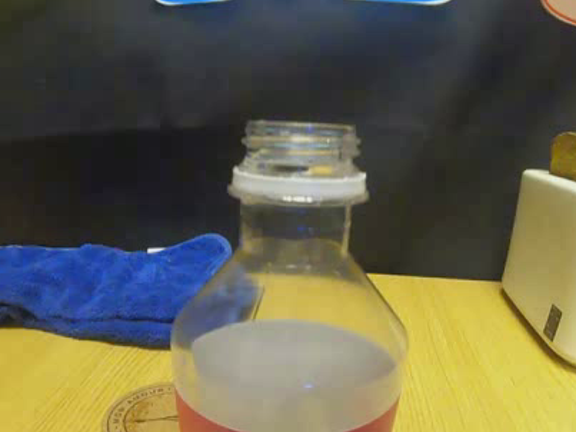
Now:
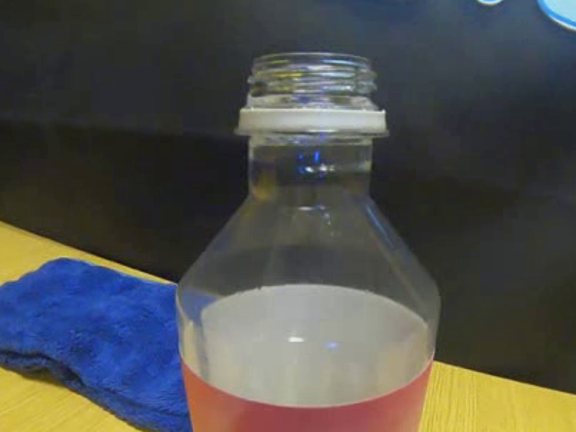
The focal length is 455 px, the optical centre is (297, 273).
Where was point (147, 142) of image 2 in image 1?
[47, 145]
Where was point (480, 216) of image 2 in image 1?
hidden
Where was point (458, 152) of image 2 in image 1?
[280, 108]
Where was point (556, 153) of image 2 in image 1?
[356, 95]
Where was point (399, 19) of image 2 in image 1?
[222, 18]
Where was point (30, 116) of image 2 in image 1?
out of view
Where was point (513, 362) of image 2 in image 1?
[367, 261]
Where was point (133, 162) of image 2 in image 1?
[38, 163]
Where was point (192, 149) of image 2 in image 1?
[82, 144]
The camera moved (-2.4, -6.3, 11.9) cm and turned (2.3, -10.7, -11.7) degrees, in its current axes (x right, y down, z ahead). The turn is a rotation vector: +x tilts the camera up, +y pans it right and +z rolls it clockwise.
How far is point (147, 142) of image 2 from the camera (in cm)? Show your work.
Match in image 1: (47, 145)
Lens distortion: too large to triangulate
Depth by eye ≈ 44.8 cm
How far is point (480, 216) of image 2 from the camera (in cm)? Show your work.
Match in image 1: hidden, so can't triangulate
Depth by eye ≈ 35.8 cm
